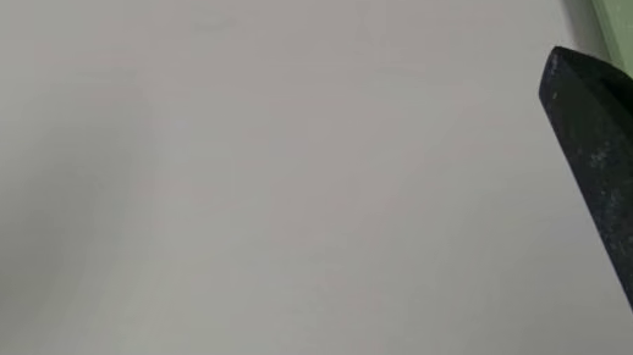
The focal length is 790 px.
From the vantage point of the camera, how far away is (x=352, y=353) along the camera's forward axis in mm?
295

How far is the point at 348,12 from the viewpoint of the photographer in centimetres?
32.3

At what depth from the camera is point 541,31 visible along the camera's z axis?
330mm

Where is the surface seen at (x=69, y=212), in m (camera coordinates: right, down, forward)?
(-0.095, 0.014, 0.294)

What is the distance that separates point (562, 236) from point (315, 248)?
0.299 feet

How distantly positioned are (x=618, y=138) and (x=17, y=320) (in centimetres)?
23.6

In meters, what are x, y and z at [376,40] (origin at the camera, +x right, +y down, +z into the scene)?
(0.023, -0.055, 0.322)

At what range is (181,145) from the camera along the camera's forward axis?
0.997 ft

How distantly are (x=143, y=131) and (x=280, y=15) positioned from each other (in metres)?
0.073

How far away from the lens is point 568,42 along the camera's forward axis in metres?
0.330

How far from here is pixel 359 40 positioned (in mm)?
321

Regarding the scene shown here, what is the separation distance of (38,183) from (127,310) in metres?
0.060

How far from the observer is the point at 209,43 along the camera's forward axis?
0.314m

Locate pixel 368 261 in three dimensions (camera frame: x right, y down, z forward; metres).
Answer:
(0.018, 0.030, 0.302)

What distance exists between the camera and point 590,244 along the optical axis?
1.026 ft

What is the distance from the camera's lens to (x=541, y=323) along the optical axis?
30.5 centimetres

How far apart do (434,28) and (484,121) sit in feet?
0.139
